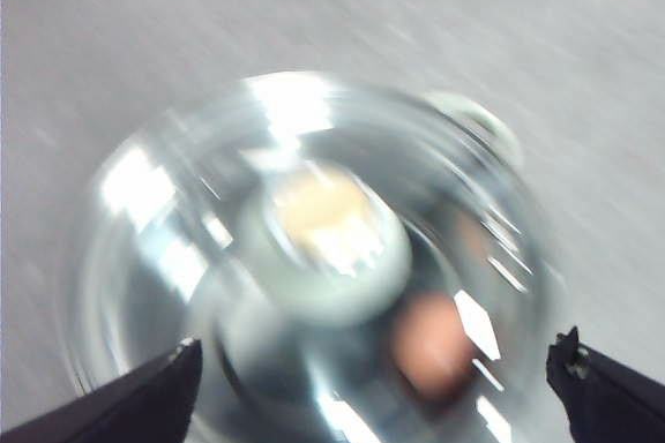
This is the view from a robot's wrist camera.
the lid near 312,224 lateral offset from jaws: left by 1.0 in
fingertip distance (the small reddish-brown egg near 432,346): 7.8 in
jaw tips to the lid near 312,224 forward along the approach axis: 3.4 in
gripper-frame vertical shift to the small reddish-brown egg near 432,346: down by 3.9 in
